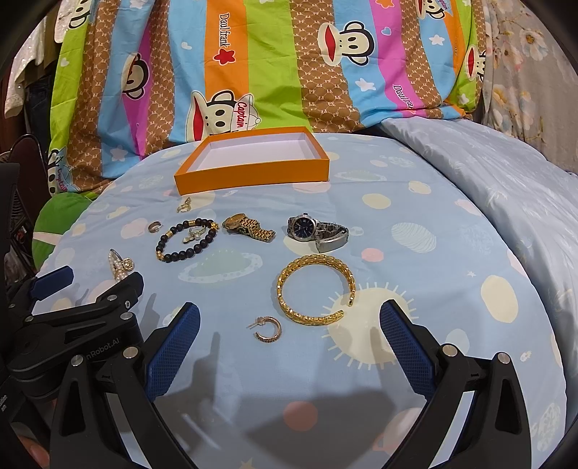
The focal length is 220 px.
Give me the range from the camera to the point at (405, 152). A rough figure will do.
393mm

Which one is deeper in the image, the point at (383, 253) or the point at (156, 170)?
The point at (156, 170)

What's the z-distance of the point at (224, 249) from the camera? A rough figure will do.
200mm

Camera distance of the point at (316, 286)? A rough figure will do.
165mm

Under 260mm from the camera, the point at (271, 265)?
Yes

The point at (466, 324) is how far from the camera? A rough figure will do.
124mm

